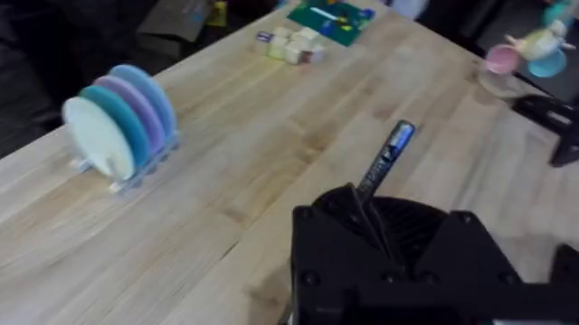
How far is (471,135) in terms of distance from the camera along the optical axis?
60.3cm

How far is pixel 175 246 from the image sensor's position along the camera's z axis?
0.414 meters

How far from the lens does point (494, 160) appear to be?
579 millimetres

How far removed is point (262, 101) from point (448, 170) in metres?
0.333

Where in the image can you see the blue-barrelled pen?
[387,158]

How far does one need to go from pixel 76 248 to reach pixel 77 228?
26 mm

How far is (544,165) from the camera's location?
0.591 meters

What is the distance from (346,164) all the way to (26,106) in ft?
5.324

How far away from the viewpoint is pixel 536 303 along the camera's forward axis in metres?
0.098

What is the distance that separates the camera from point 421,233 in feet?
0.444

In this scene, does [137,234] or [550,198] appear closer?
[137,234]

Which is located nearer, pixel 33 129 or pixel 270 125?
pixel 270 125

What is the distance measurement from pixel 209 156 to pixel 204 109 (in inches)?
3.68

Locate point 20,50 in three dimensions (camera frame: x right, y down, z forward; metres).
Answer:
(-0.931, -0.406, 1.150)

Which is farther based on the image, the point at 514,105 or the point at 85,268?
the point at 514,105

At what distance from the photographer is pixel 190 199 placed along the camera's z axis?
450 millimetres

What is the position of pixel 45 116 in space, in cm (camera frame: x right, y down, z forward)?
(-108.6, -22.2, 148.2)

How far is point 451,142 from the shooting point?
587 mm
